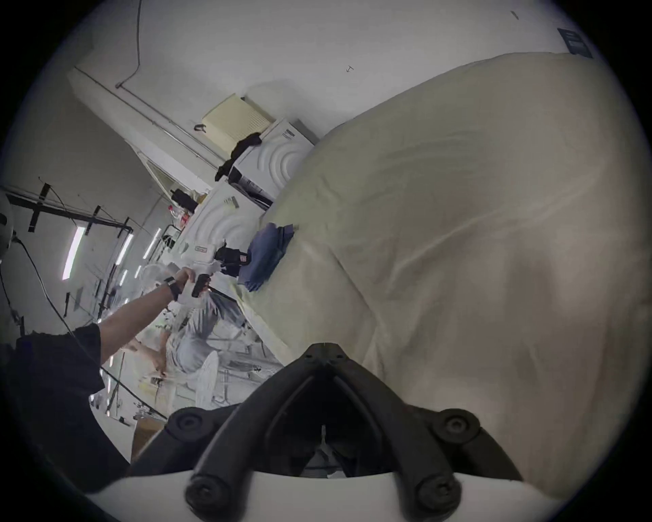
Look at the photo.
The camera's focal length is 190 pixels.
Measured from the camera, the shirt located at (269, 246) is 45 centimetres away.
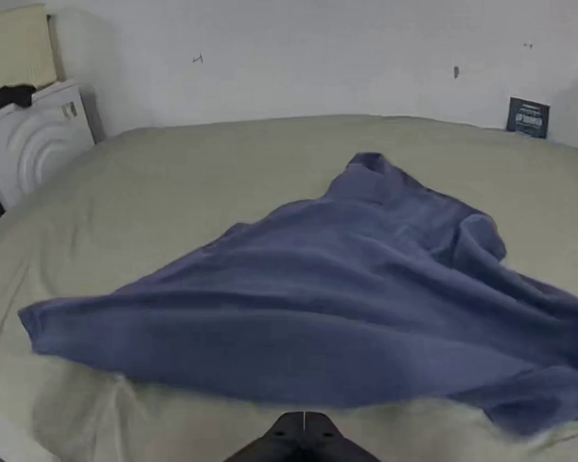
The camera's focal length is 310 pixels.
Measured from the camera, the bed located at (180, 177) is 66 centimetres away.
